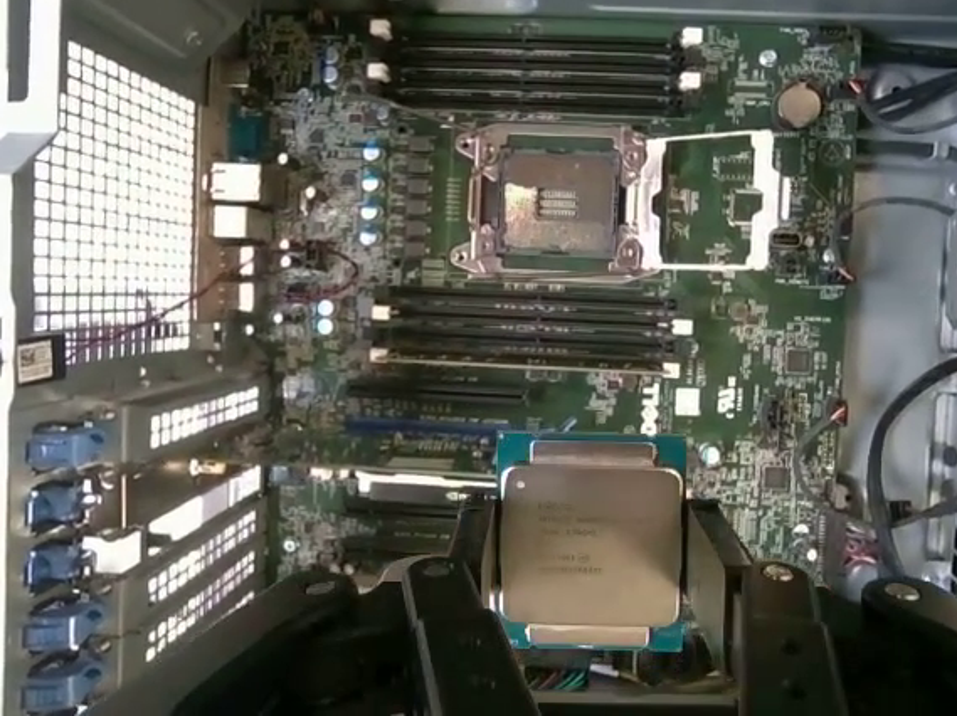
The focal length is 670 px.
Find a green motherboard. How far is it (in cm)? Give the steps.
Position in the image: (547, 224)
Endpoints: (273, 292), (843, 297)
Span in pixels = √((843 - 273)² + (297 - 292)²) = 570 px
Actual span ≈ 28.4 cm
Distance from the camera = focal length × actual span / span in pixels = 670 × 28.4 / 570 = 33.4 cm
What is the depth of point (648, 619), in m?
0.159
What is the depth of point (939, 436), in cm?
34.4
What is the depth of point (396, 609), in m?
0.105
